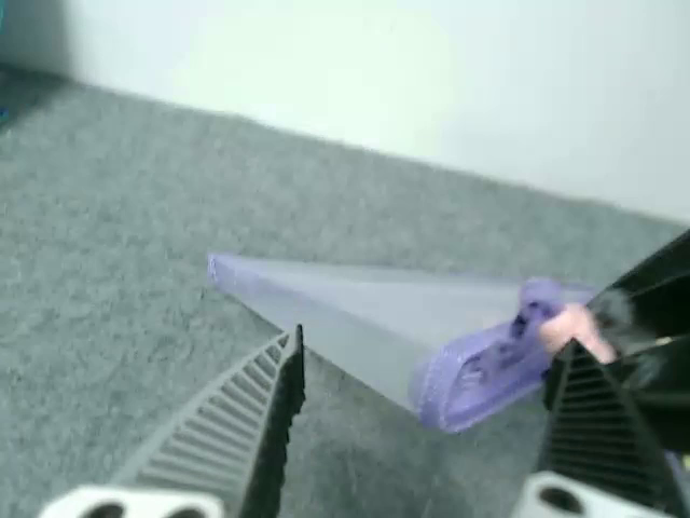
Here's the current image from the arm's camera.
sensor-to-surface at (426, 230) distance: 45cm
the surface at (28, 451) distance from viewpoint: 25cm
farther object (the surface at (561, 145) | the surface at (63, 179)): The surface at (561, 145)
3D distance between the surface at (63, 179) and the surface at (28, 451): 23cm
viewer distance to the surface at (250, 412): 10cm
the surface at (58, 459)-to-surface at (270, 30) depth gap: 22cm
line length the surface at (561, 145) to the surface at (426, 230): 19cm
